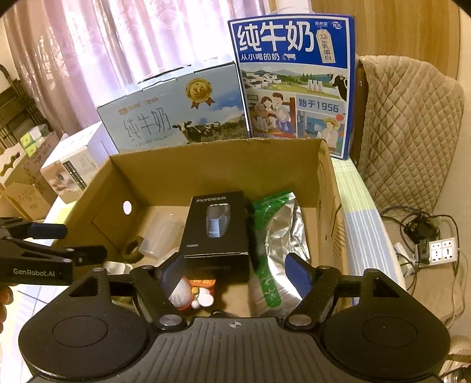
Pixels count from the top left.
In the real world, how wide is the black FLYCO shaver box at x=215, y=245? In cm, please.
7.6

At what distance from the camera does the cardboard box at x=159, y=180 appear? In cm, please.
34.6

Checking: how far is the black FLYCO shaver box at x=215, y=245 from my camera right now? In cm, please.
24.0

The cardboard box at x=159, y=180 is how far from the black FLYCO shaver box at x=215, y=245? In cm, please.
16.9

